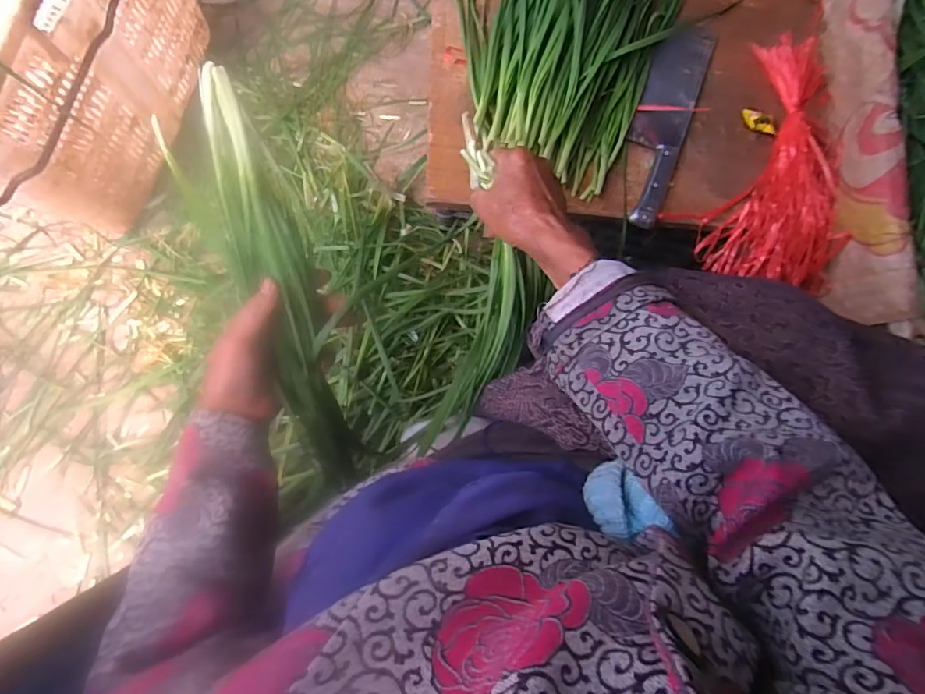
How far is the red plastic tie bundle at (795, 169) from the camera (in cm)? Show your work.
Edges: (786, 34), (786, 283)
Actual size ≈ 32.1 cm
Size in the image = 283 - 34 = 249 px
Focal length ≈ 490 px
Distance from the camera = focal length · actual size / size in the image = 490 · 32.1 / 249 = 63.2 cm
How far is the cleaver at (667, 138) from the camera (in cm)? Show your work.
Edges: (693, 26), (629, 223)
Actual size ≈ 25.7 cm
Size in the image = √((693 - 629)² + (223 - 26)²) = 207 px
Distance from the camera = focal length · actual size / size in the image = 490 · 25.7 / 207 = 60.8 cm
